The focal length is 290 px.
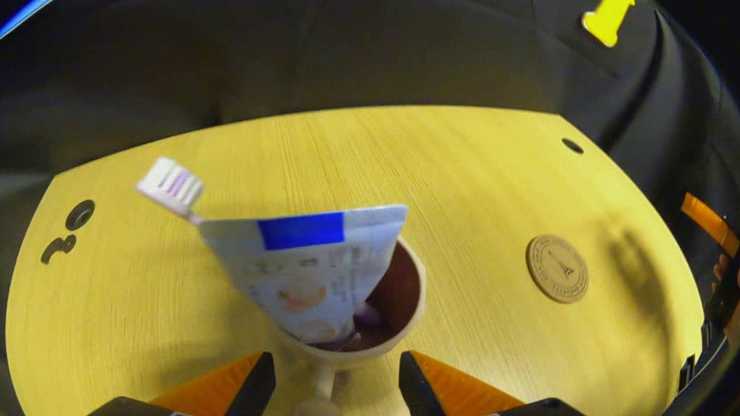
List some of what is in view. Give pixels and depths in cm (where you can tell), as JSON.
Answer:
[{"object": "round brown coaster", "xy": [557, 268], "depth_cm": 25.1}, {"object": "beige cup", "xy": [398, 301]}, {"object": "wooden desktop", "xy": [483, 174], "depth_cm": 34.4}]

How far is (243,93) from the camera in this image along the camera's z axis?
307 mm

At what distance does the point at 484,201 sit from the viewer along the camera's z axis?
12.17 inches

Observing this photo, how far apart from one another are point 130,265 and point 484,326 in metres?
0.327

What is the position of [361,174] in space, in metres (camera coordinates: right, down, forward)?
(-0.009, -0.043, 0.310)

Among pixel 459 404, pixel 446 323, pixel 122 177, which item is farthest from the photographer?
pixel 122 177

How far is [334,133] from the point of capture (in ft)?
1.177

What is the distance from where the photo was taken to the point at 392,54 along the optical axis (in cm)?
31.7

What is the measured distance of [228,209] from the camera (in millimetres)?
252

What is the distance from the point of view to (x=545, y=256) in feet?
0.854

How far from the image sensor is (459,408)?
0.076m

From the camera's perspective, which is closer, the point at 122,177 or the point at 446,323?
the point at 446,323

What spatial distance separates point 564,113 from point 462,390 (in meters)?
0.710

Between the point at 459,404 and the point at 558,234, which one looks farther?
the point at 558,234

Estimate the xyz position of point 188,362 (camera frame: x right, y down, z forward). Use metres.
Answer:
(-0.132, 0.128, 0.146)

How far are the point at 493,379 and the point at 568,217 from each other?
0.862ft

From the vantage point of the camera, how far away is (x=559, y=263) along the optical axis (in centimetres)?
25.7

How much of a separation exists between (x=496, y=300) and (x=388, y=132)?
27.2 centimetres
